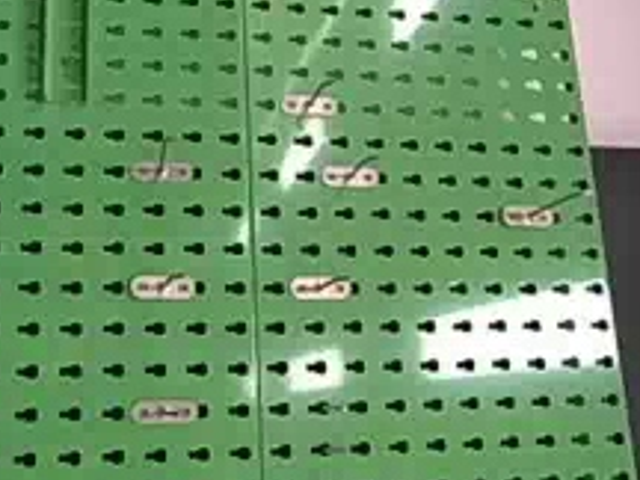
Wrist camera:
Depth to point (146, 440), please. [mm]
Point (146, 440) lies at roughly 713 mm from the camera.
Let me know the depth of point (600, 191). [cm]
Point (600, 191) has a depth from the camera of 107.0 cm.
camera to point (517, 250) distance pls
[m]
From the viewpoint of this photo, point (517, 250) is 0.928 m away.
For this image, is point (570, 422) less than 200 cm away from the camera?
Yes.
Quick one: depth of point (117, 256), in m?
Point (117, 256) sits 0.756 m from the camera.
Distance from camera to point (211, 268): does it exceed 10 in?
Yes.
